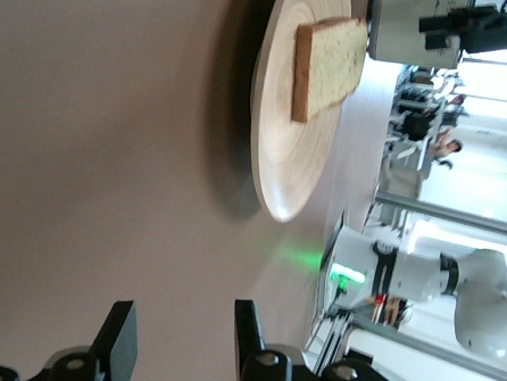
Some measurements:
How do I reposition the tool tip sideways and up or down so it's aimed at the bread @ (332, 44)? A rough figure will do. 15 centimeters right; 16 centimeters up
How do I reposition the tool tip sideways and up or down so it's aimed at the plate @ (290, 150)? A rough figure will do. 10 centimeters right; 4 centimeters up
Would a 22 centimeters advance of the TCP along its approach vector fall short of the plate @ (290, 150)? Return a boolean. true
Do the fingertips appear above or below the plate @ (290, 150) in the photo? below
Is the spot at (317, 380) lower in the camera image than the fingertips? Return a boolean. true
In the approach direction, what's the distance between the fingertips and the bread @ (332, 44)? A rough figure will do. 36 centimeters
